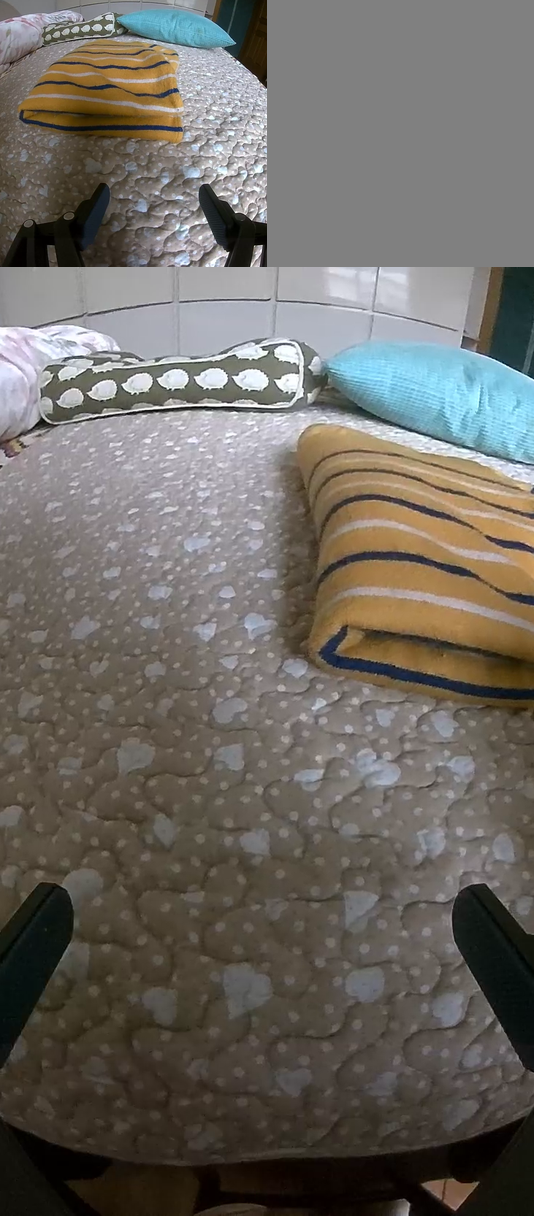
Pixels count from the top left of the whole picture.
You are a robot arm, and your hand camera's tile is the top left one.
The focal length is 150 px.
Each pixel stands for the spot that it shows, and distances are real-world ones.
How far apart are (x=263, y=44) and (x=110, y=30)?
257.0 centimetres

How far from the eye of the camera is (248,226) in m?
0.050

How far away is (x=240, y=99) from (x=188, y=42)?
33.6cm

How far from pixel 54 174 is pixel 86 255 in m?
0.083

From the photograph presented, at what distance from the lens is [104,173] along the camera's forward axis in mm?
140

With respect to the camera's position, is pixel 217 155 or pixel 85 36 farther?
pixel 85 36

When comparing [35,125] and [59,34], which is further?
[59,34]

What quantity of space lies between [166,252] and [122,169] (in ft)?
0.283

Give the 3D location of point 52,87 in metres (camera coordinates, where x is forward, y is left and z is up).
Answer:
(0.163, 0.100, 0.057)

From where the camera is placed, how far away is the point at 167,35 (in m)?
0.452

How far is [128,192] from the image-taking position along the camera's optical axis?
128 mm

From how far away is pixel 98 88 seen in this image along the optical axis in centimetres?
16.6

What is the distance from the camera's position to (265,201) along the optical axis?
0.108 m

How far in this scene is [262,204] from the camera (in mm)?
107

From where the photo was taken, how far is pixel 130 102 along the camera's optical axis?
158 mm

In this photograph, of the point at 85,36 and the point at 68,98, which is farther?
the point at 85,36

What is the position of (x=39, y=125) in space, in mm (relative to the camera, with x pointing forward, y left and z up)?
(172, 123, 12)

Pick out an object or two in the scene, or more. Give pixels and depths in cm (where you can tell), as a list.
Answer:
- wooden door [263, 23]
- bed [218, 127]: 18.6 cm
